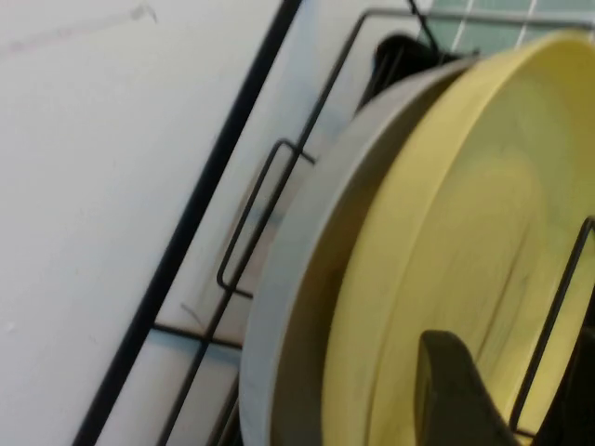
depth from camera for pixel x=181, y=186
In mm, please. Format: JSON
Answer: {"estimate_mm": 248}
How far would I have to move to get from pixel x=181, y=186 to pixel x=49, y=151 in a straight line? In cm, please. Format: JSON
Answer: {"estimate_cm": 5.9}
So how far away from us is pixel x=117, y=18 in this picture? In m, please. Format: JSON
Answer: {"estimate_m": 0.211}
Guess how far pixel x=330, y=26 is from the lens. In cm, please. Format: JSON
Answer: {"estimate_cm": 29.2}
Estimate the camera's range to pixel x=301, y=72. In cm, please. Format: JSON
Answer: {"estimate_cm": 28.5}
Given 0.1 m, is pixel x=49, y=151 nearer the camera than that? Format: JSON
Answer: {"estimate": false}
